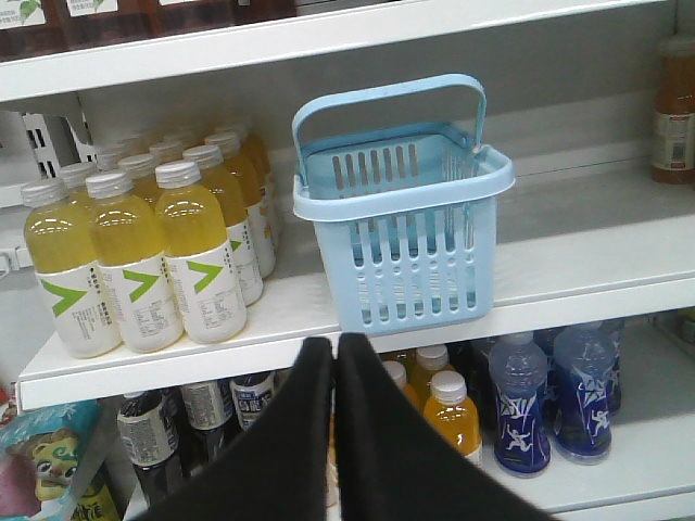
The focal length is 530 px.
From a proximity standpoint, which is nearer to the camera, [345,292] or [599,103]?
[345,292]

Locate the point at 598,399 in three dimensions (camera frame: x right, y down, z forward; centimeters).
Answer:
(33.3, 20.0, 68.1)

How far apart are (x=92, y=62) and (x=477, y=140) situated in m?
0.35

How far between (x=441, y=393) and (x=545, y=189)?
38.5cm

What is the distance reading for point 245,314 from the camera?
573 millimetres

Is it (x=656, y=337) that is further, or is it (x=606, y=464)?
(x=656, y=337)

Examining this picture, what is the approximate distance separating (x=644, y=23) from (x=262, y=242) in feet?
2.09

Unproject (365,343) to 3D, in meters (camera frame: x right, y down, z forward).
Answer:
(0.006, 0.021, 0.108)

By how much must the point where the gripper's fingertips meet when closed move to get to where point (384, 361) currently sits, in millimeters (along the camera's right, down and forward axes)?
(63, 123, 557)

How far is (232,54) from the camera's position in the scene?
43.5 centimetres

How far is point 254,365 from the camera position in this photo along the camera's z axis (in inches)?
21.72

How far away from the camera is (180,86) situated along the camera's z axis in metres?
0.79

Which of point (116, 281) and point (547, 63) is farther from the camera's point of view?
point (547, 63)

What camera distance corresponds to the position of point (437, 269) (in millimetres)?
487

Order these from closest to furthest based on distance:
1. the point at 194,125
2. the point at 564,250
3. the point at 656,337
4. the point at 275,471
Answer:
the point at 275,471
the point at 564,250
the point at 194,125
the point at 656,337

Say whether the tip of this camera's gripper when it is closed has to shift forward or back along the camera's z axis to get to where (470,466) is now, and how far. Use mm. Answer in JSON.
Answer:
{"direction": "back", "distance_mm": 50}

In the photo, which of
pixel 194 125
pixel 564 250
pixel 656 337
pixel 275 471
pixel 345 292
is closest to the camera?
pixel 275 471

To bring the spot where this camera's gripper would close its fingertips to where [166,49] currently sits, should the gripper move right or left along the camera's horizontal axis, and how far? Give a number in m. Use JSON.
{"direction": "left", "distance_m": 0.134}

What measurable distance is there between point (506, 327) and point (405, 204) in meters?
0.20

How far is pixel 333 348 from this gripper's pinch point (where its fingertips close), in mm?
370

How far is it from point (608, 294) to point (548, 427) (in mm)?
288

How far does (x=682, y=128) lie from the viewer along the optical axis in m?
0.73

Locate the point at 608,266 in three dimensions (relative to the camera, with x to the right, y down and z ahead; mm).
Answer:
(299, 28, 588)

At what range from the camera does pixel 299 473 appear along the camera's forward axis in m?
0.07

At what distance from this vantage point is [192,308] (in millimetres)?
533

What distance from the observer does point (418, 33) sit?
1.426 feet

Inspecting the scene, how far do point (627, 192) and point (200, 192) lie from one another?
1.971 feet
